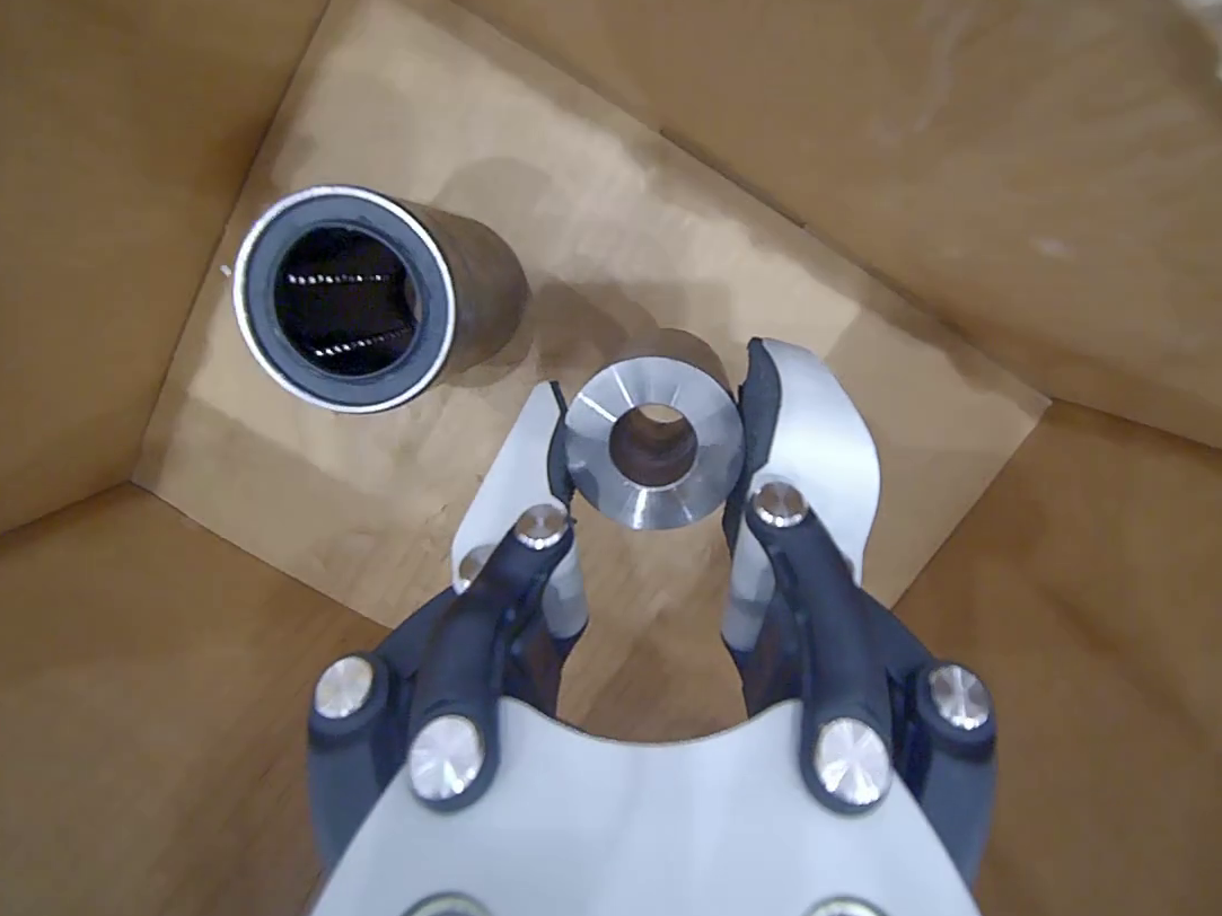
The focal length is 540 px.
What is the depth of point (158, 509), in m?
0.193
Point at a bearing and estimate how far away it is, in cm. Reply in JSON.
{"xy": [478, 287], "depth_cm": 13.7}
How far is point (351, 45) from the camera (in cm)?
16.9
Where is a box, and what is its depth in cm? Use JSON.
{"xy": [138, 94], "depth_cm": 12.5}
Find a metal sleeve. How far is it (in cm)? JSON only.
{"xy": [703, 479], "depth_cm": 10.3}
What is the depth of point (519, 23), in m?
0.151
